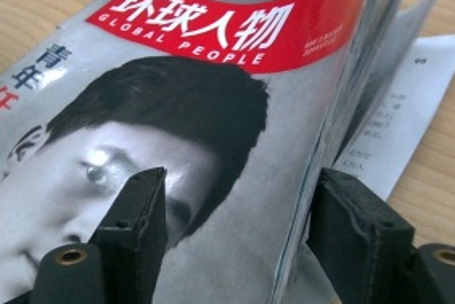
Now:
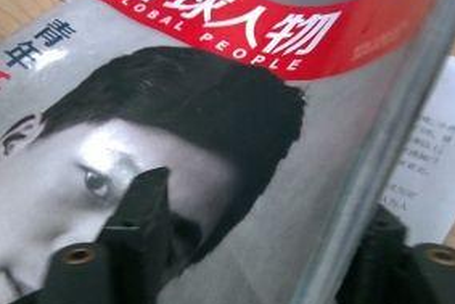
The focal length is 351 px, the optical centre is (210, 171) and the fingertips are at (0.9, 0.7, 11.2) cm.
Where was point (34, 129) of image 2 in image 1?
[41, 137]
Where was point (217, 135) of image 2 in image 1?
[198, 128]
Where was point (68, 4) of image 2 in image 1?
[63, 30]
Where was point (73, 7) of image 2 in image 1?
[68, 32]
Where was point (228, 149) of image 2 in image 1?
[208, 139]
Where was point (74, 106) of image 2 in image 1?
[74, 115]
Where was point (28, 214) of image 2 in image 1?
[41, 206]
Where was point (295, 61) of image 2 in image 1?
[258, 55]
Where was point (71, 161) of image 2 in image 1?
[74, 160]
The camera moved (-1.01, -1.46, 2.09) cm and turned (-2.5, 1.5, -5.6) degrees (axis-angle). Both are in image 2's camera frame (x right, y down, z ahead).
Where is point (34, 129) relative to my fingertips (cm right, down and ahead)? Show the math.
Match in image 1: (41, 137)
Lens distortion: small
With the camera's turn undone = (41, 137) rotated by (2.5, -1.5, 5.6) degrees = (33, 104)
Parallax in y = 104 - 129 = -25 px
Pixels from centre = 104 - 171 = -67 px
Depth = (focal length · move down - pixels from centre · move ahead) / parallax = (351 · (-1.46) - (-67) · 2.09) / (-25) = (-512.46 - (-140.03)) / (-25) = -372.43 / (-25) = 14.9 cm
Right of the camera = (x - centre x) · depth / focal length = (34 - 210) · 14.9 / 351 = -7.5 cm
Down from the camera = (y - centre y) · depth / focal length = (129 - 171) · 14.9 / 351 = -1.8 cm
Offset = (right, down, depth) - fingertips = (-7.5, -1.8, 14.9) - (0.9, 0.7, 11.2) = (-8.4, -2.5, 3.7) cm
Is that point where the fingertips would close? no
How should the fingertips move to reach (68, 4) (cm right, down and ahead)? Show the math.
Match in image 1: (63, 30)
Lens distortion: small
With the camera's turn undone = (63, 30) rotated by (2.5, -1.5, 5.6) degrees = (65, -4)
Parallax in y = -4 - 4 = -8 px, too small to triangulate
Depth ≈ 19.1 cm
Right of the camera = (x - centre x) · depth / focal length = (68 - 210) · 19.1 / 351 = -7.7 cm
Down from the camera = (y - centre y) · depth / focal length = (4 - 171) · 19.1 / 351 = -9.1 cm
Offset = (right, down, depth) - fingertips = (-7.7, -9.1, 19.1) - (0.9, 0.7, 11.2) = (-8.6, -9.8, 7.9) cm
Is that point where the fingertips would close? no
